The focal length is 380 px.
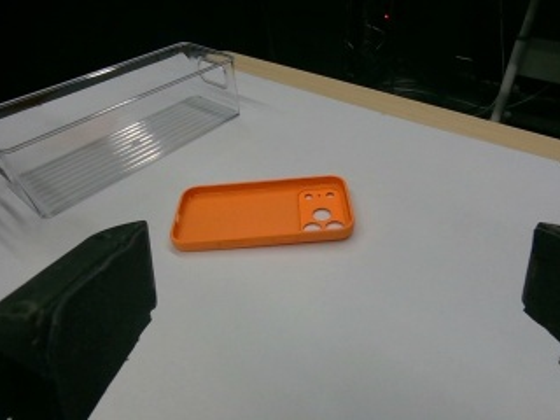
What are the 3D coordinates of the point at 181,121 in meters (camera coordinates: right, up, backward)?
(-0.121, 0.109, -0.478)

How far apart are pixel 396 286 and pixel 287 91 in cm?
34.9

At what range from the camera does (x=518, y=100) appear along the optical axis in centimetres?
159.2

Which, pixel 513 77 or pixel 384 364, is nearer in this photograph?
pixel 384 364

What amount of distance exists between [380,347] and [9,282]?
28.1 centimetres

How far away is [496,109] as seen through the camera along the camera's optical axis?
1.547 meters

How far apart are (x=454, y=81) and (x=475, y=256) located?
182.4 centimetres

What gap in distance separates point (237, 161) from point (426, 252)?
21.5 centimetres

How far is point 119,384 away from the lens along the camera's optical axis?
235mm

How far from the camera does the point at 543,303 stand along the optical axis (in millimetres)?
79

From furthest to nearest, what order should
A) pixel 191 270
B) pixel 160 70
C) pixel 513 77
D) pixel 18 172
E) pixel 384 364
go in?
pixel 513 77
pixel 160 70
pixel 18 172
pixel 191 270
pixel 384 364

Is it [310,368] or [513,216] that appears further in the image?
[513,216]

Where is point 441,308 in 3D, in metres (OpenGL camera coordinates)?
(0.112, -0.068, -0.255)

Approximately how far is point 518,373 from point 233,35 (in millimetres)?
1574

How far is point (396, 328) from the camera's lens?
248 millimetres

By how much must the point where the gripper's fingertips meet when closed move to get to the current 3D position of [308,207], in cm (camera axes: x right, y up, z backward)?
(1.1, 0.9, -23.1)

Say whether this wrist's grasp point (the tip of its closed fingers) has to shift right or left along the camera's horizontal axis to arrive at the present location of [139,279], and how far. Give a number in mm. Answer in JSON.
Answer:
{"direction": "left", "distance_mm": 43}

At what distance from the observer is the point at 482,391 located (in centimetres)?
21.3

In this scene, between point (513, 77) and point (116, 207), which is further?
point (513, 77)

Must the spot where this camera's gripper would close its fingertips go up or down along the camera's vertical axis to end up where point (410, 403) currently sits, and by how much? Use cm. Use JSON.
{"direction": "down", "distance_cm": 10.4}

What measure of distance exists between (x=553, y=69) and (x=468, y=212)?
4.850 feet

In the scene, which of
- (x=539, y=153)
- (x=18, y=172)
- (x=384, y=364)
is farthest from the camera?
(x=539, y=153)

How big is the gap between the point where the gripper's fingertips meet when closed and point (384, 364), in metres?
0.156

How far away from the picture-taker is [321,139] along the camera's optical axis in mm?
433

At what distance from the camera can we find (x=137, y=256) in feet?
0.244

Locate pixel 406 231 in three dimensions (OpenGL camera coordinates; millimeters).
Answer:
(107, -18, -314)

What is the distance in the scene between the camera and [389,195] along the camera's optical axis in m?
0.350
